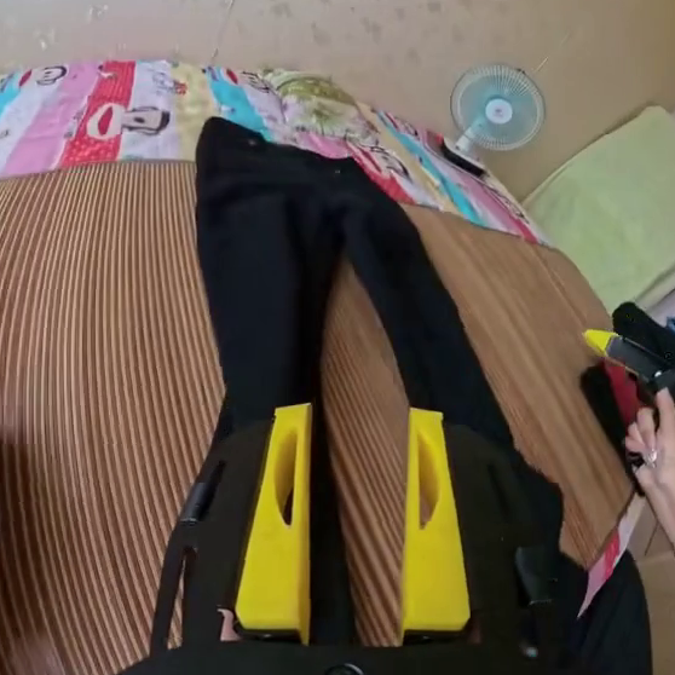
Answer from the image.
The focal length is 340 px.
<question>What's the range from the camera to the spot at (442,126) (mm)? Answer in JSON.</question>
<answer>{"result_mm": 1530}</answer>
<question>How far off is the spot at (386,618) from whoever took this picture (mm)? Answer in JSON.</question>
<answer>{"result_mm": 228}</answer>
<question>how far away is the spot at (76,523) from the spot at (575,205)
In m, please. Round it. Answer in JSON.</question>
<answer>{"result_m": 2.81}</answer>
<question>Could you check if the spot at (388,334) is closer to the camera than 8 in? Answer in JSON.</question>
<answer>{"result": false}</answer>
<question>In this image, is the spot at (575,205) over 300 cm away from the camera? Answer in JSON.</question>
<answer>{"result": false}</answer>
